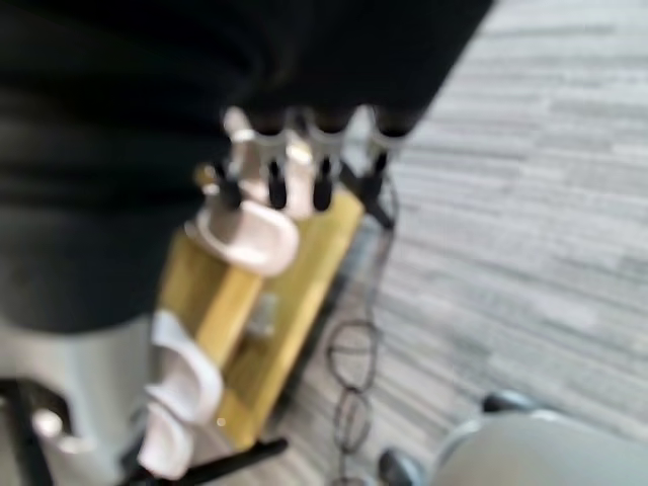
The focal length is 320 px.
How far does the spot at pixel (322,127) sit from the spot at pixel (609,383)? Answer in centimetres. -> 60.8
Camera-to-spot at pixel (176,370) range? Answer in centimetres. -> 51.4
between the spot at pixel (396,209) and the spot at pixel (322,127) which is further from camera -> spot at pixel (396,209)
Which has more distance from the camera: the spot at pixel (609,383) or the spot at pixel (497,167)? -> spot at pixel (497,167)
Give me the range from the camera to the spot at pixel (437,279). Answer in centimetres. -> 65.2
